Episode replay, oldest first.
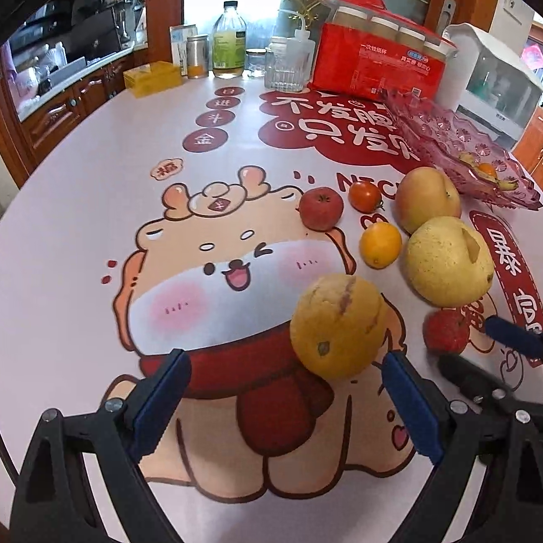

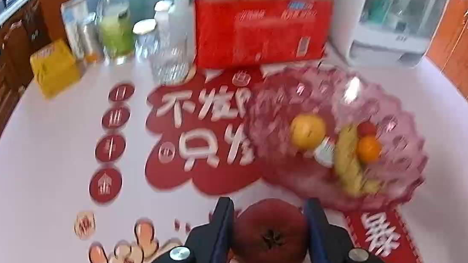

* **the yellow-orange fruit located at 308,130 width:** 2.1 inches
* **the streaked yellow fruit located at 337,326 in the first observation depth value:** 4.4 inches
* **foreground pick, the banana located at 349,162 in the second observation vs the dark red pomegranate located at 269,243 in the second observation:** the dark red pomegranate
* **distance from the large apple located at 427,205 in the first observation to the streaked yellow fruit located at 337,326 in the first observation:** 5.4 inches
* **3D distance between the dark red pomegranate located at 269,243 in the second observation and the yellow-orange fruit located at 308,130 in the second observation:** 10.7 inches
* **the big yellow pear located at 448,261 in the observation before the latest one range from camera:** 5.4 inches
